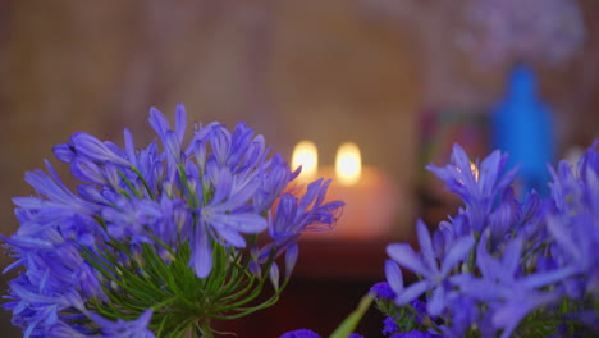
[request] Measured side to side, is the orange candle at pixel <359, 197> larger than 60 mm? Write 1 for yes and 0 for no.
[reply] 1
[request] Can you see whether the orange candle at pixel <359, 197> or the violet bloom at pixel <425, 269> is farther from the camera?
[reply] The orange candle.
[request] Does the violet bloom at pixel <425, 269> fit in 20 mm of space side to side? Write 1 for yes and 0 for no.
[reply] 0
